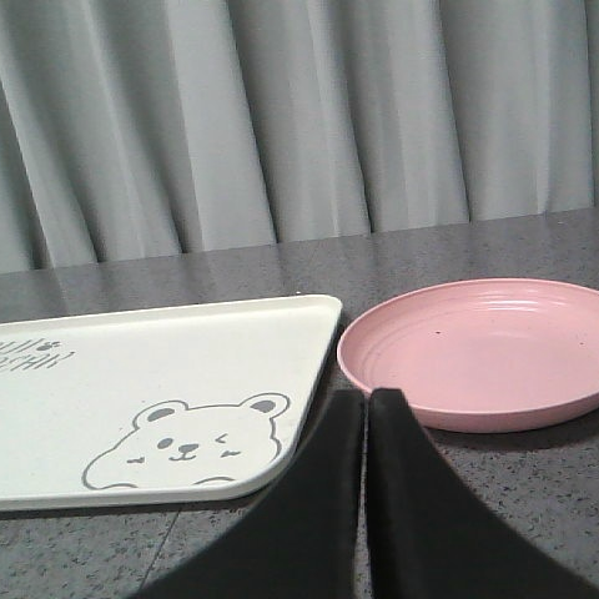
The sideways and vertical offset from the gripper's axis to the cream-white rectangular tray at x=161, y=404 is 13.7 cm left and 16.1 cm down.
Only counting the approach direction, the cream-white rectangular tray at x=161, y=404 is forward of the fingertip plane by 26.6 cm.
